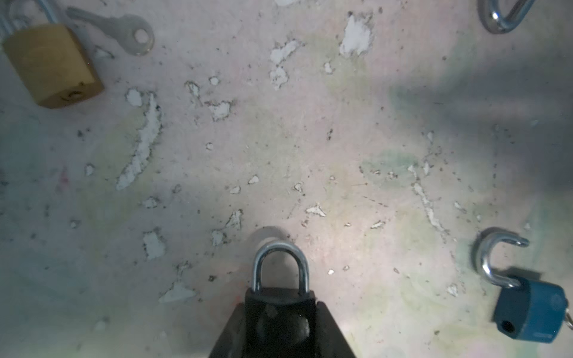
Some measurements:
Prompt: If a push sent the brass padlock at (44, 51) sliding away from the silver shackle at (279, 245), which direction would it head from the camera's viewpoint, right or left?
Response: Left

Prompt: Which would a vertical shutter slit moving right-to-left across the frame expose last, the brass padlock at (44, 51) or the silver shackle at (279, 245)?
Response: The brass padlock

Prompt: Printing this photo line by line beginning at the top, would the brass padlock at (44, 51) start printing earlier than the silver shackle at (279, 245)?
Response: Yes

